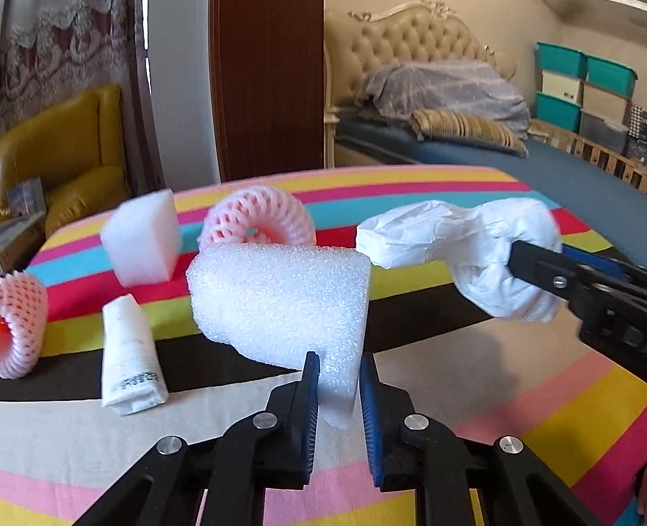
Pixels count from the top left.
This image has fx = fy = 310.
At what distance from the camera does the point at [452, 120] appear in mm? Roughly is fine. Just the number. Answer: 1207
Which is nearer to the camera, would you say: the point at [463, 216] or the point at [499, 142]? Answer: point at [463, 216]
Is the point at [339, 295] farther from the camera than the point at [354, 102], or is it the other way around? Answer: point at [354, 102]
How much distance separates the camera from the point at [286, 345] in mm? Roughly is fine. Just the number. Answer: 111
